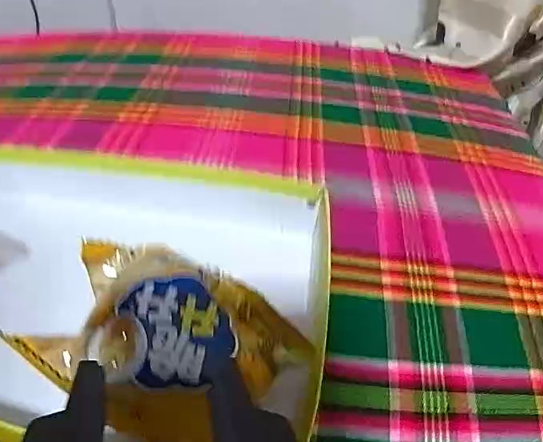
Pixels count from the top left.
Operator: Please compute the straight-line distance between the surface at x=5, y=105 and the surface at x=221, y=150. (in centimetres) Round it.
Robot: 20 cm
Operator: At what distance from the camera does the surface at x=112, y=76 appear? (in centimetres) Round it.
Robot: 41 cm
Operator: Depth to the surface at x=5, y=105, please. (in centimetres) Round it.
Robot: 37 cm
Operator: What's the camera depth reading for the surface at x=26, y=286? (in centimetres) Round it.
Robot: 22 cm
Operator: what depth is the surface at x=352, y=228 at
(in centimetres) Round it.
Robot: 28 cm
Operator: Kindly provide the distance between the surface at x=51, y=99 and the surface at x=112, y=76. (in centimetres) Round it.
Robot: 6 cm
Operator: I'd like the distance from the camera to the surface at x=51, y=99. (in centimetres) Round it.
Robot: 38 cm
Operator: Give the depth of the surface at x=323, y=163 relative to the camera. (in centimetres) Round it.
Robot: 33 cm
